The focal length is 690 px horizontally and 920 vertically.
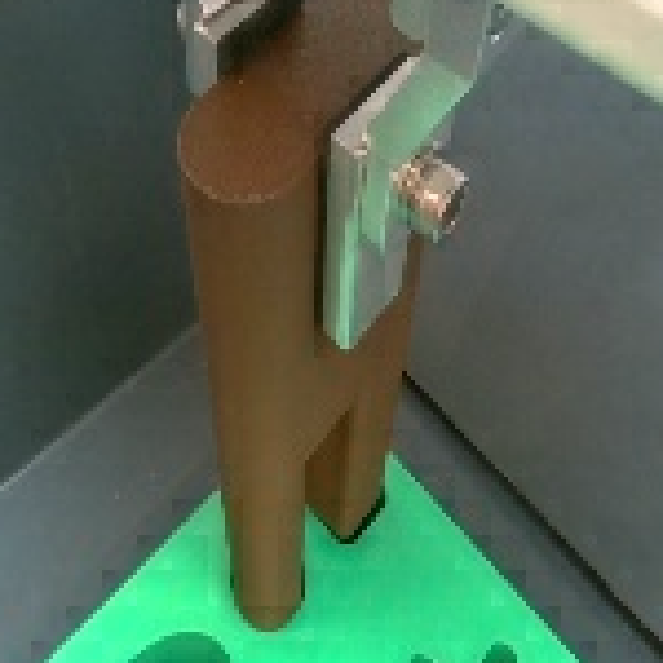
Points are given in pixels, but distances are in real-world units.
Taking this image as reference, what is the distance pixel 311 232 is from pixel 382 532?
15.2cm

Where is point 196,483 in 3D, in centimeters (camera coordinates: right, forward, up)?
(-6.3, 31.5, -5.3)

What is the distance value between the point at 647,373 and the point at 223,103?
24.3 cm

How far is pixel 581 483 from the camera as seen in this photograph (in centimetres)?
31.6

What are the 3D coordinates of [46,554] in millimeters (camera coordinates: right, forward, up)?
(-125, 287, -73)

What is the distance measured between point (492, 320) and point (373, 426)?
0.480 feet

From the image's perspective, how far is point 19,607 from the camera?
0.274 m

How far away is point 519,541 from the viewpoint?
1.059 ft

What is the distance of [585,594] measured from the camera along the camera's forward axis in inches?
12.33

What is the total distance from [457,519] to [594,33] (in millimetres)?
267

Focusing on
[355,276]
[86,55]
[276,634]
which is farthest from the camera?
[86,55]

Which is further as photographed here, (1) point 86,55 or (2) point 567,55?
(2) point 567,55

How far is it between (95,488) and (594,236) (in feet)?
0.787

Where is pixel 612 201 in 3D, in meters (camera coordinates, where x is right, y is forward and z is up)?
(0.122, 0.316, 0.042)

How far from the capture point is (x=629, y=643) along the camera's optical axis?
304 mm

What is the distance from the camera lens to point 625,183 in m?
0.314

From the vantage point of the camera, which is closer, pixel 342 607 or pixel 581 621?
pixel 342 607

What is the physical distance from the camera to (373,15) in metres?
0.135

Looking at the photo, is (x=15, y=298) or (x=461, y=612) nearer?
(x=461, y=612)

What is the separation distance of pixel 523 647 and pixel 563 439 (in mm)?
96

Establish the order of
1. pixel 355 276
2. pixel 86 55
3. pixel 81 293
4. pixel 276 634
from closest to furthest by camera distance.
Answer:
pixel 355 276
pixel 276 634
pixel 86 55
pixel 81 293

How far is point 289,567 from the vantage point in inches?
8.13

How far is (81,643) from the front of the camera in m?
0.221
